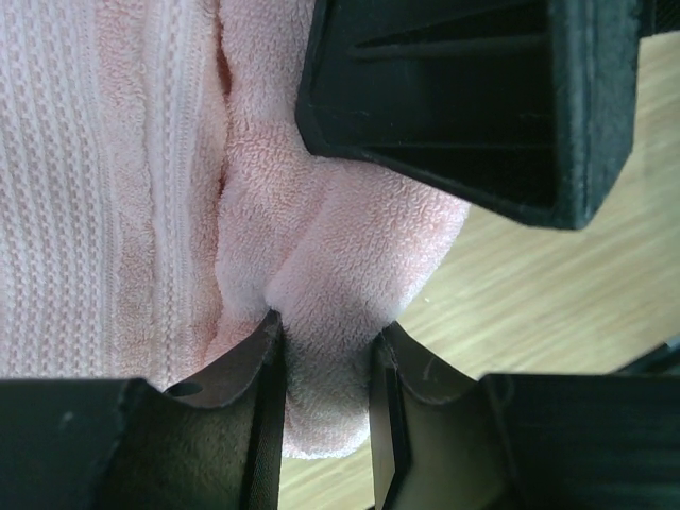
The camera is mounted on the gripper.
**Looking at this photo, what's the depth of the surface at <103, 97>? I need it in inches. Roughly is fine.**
5 inches

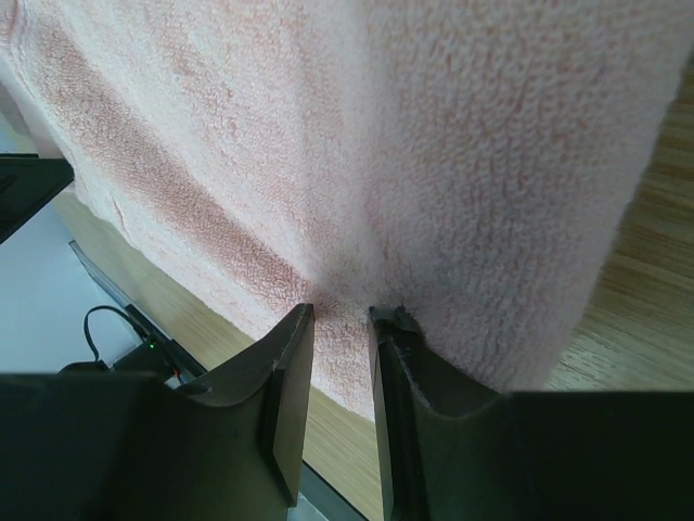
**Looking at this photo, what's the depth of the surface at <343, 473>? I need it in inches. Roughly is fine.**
13 inches

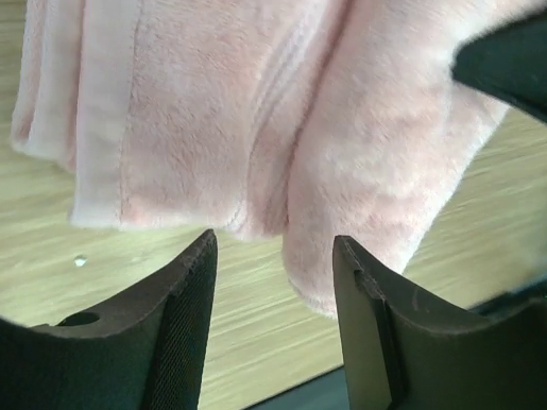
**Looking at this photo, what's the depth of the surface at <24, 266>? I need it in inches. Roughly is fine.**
7 inches

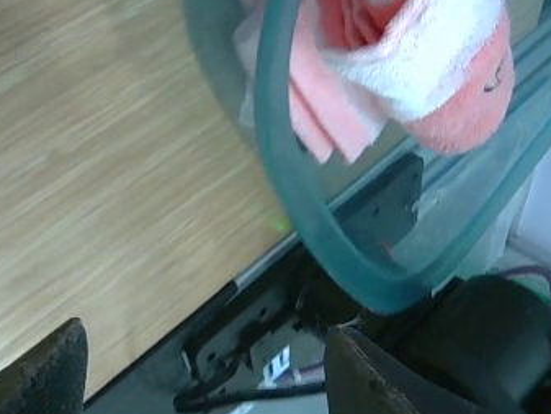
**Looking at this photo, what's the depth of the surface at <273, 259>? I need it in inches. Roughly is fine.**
14 inches

